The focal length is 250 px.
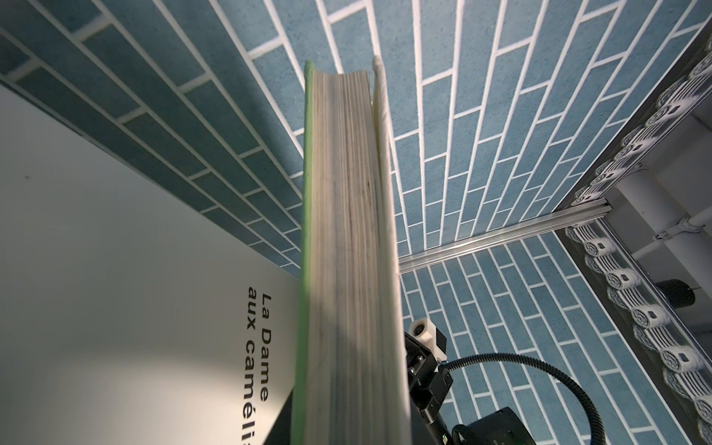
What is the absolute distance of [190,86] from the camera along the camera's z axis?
0.25 m

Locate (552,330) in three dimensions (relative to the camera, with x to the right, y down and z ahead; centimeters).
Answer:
(46.6, 18.2, 56.1)

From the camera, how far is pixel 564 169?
0.48 m

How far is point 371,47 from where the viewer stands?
24.9 centimetres

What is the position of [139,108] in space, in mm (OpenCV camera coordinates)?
(-217, -133, 259)

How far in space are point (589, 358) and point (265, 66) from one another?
30.06 inches

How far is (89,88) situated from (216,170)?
13.1cm

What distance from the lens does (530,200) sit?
0.56 m

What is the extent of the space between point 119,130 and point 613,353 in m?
0.90

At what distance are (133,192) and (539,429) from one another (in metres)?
0.73

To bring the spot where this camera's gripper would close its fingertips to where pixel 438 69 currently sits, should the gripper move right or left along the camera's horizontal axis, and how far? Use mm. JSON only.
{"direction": "right", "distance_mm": 104}

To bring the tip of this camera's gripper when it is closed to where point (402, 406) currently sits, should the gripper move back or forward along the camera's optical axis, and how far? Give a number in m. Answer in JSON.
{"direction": "back", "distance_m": 0.035}

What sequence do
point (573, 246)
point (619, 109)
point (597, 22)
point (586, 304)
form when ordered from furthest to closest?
point (573, 246) → point (586, 304) → point (619, 109) → point (597, 22)

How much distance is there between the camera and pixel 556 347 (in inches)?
21.57

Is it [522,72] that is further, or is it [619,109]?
[619,109]

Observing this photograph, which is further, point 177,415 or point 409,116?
point 409,116

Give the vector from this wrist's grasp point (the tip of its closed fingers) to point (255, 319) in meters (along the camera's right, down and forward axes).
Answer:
(-0.065, -0.001, 0.084)

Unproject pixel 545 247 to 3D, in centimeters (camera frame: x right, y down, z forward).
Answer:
(50.7, 0.9, 63.2)

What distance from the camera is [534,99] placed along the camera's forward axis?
0.33m

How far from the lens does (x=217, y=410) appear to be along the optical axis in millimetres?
128

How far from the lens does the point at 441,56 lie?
0.27m

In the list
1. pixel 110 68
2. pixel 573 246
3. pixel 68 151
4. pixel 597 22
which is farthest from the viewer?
pixel 573 246

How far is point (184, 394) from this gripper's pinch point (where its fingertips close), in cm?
7.7

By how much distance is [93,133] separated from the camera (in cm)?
27.2

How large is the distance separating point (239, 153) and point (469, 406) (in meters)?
0.65

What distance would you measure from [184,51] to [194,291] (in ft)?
0.72
